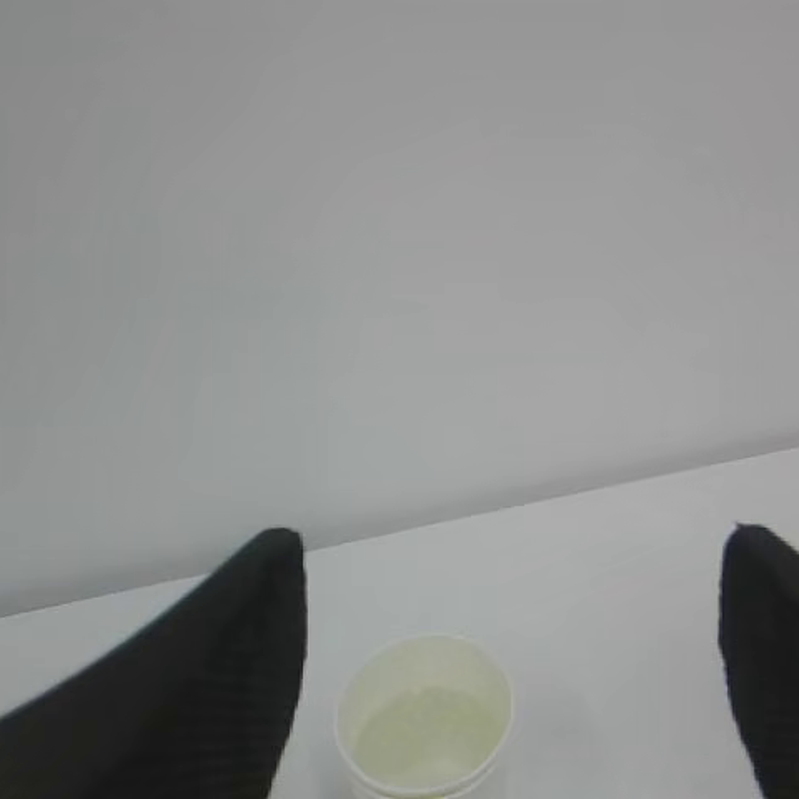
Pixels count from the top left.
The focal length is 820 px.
Does the cup appear on the right-hand side relative to the gripper?
(A) Yes
(B) No

B

vertical gripper-frame offset to the cup?
(A) 7.6 in up
(B) 7.6 in down

B

